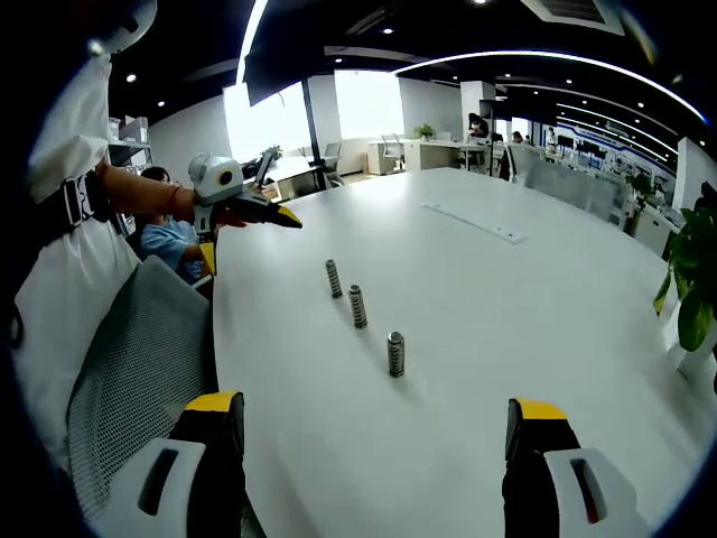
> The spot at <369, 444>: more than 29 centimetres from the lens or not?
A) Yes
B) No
B
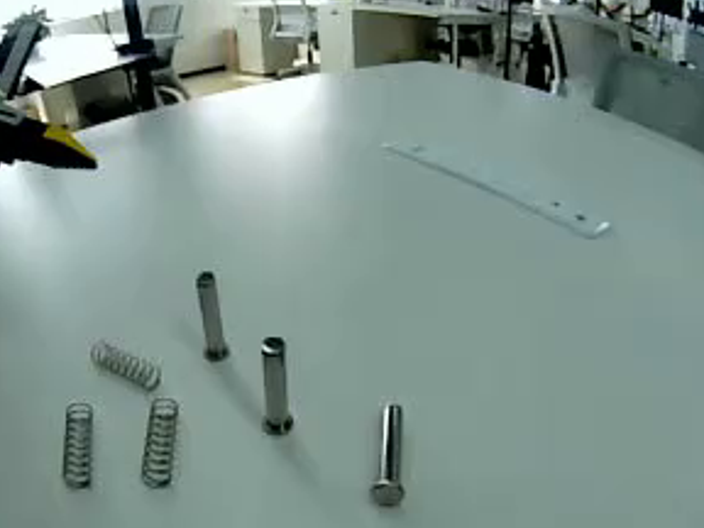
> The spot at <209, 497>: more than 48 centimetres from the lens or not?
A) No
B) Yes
A
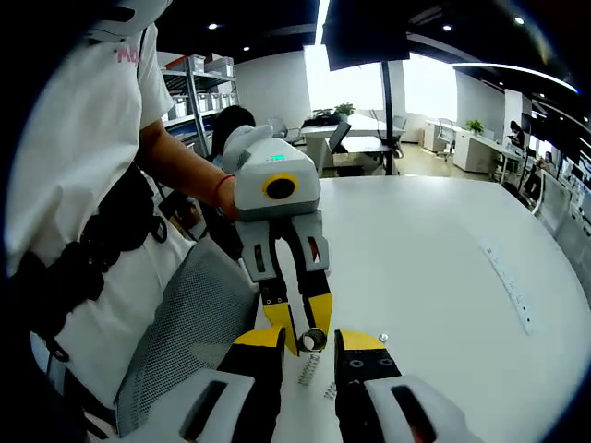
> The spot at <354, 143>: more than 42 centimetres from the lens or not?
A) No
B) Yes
B
